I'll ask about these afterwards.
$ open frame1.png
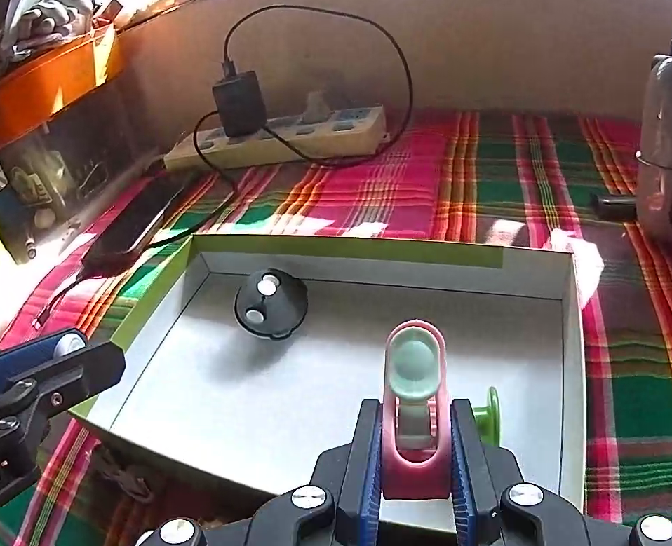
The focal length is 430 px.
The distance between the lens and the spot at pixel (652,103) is twenty centimetres.
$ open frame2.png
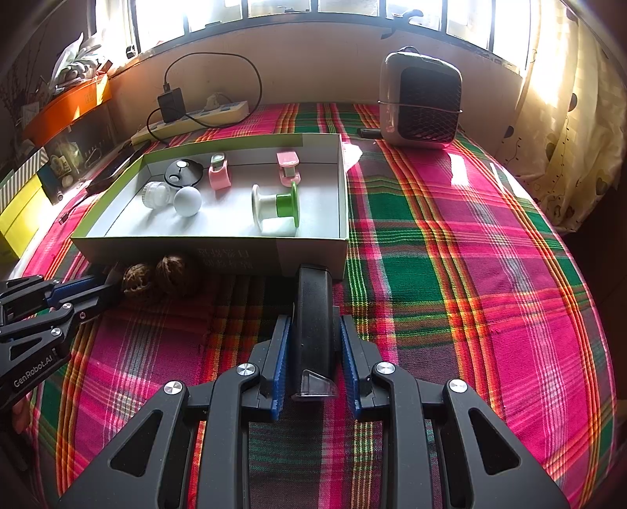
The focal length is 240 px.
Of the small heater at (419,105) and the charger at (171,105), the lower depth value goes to the small heater.
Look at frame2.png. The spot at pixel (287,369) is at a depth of ten centimetres.
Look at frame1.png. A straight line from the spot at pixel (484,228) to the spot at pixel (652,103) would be fourteen centimetres long.
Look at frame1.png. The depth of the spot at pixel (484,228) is twenty-eight centimetres.
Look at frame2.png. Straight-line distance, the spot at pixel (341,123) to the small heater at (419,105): fifteen centimetres.
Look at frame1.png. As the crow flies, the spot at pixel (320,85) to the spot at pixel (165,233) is twenty-six centimetres.
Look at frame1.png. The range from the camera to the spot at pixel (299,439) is nineteen centimetres.
